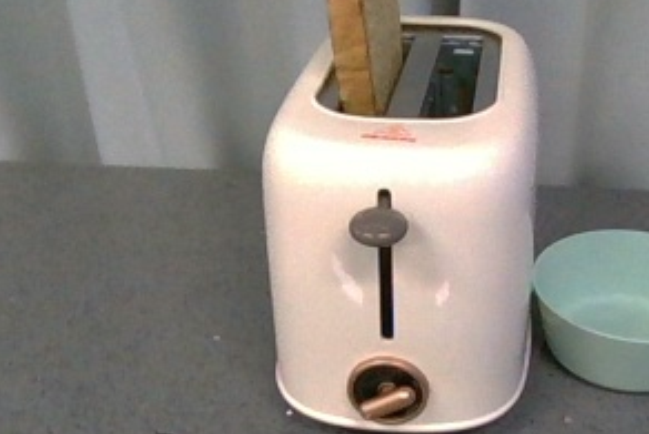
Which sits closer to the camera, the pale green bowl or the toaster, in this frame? The toaster.
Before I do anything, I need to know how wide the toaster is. 12.2 cm.
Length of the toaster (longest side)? 18.6 cm.
